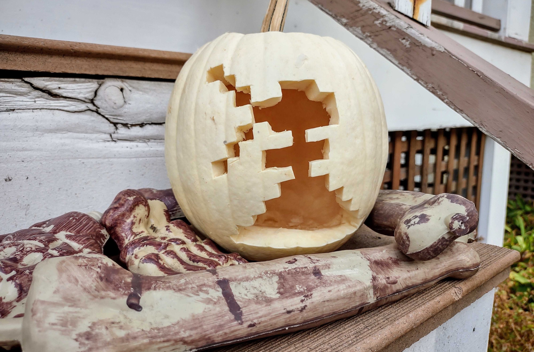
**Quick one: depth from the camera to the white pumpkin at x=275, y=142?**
48.9 centimeters

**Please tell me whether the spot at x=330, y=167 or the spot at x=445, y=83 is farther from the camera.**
the spot at x=445, y=83

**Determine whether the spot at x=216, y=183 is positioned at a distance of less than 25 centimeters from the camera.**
no

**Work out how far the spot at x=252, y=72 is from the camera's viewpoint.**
49.7 centimeters

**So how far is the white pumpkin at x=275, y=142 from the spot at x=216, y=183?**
8.9 centimeters

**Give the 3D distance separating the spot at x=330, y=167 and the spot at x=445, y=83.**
24.4 centimeters

